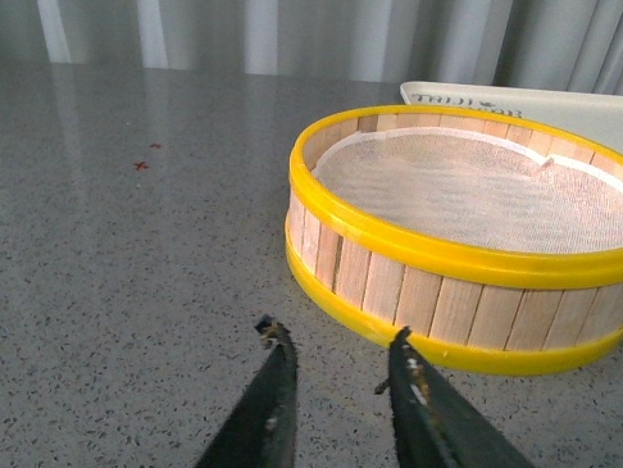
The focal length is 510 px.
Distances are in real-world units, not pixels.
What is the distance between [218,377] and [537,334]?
0.490ft

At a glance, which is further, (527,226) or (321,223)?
(527,226)

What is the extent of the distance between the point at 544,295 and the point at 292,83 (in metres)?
0.561

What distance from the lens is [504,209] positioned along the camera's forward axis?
0.344 m

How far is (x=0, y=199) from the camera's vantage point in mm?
368

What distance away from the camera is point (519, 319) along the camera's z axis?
0.235 meters

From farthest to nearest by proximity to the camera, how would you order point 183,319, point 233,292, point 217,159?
point 217,159 → point 233,292 → point 183,319

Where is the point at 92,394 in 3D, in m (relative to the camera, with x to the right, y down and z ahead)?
(-0.096, 0.071, 0.219)

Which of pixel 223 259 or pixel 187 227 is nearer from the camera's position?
pixel 223 259

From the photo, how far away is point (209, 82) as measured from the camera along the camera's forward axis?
698 mm

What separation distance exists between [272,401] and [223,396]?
0.157 m

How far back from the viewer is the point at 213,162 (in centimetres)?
45.1

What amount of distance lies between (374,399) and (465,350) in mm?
50

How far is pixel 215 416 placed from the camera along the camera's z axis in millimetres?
214

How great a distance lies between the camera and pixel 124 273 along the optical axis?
299 mm

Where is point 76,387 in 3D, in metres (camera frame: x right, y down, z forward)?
(-0.105, 0.069, 0.221)

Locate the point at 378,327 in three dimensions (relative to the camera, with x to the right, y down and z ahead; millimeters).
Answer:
(34, 47, 256)

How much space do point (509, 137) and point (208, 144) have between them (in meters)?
0.266

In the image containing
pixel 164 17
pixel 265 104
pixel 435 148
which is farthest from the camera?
pixel 164 17

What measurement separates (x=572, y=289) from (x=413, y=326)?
7.2 cm

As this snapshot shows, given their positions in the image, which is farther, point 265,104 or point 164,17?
point 164,17

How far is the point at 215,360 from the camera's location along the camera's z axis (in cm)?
24.3

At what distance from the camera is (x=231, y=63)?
2.443 ft
